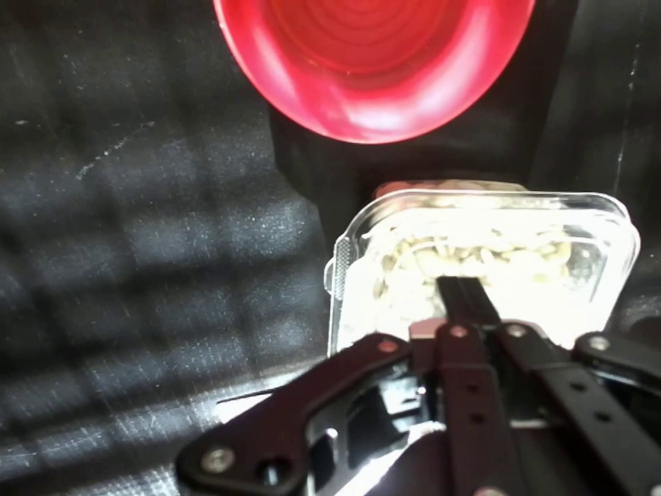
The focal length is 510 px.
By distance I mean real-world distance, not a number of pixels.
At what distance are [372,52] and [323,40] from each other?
24mm

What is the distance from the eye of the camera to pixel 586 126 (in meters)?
0.27

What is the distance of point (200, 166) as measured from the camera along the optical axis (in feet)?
0.86

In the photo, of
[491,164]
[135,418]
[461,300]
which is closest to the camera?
[461,300]

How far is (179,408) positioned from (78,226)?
0.14 meters

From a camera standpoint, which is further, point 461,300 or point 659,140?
point 659,140

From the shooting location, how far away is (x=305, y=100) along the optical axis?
21.6 centimetres

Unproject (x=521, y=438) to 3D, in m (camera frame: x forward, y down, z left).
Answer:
(0.089, 0.035, -0.035)

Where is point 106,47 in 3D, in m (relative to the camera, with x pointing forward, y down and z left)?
(0.230, -0.088, 0.097)

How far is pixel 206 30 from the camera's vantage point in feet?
0.75

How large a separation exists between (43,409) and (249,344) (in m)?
0.14

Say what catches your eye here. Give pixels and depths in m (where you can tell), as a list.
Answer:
- pink bowl (367, 103): 0.233 m
- transparent lid (511, 258)

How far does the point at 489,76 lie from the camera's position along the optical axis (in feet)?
0.67

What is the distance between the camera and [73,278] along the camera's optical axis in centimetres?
28.7

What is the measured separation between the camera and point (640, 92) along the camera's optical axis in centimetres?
26.3

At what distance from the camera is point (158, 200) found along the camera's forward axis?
0.27 meters

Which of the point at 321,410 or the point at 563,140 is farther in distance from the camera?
the point at 563,140

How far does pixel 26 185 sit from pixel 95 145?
0.04 meters
